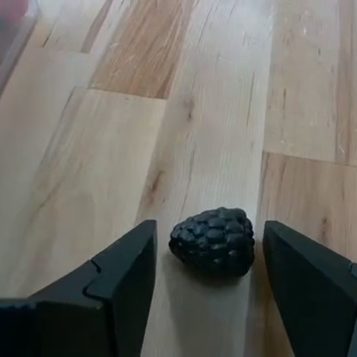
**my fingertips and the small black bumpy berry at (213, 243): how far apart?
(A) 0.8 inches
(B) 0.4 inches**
B

